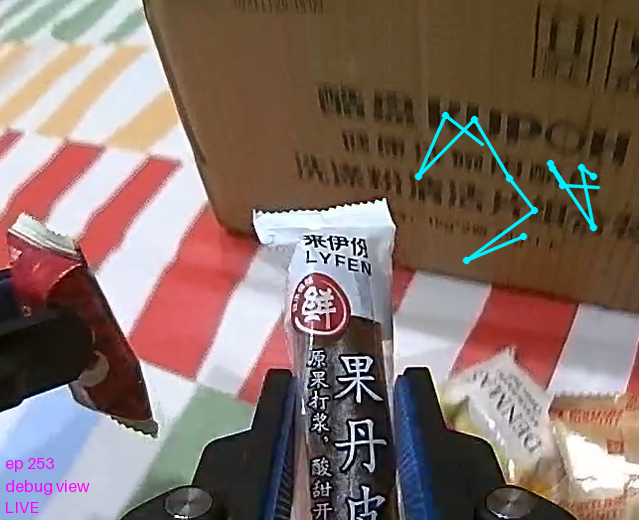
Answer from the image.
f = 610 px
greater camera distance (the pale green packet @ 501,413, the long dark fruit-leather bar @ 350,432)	The pale green packet.
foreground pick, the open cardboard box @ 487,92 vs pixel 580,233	The open cardboard box @ 487,92.
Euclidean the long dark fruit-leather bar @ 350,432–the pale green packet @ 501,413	9.6 cm.
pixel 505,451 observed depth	18.2 cm.
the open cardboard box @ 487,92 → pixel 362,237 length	7.2 cm.
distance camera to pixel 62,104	40.7 cm.
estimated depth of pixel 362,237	13.4 cm.
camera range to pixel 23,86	43.8 cm.
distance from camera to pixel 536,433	18.4 cm.
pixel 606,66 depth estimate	14.9 cm.
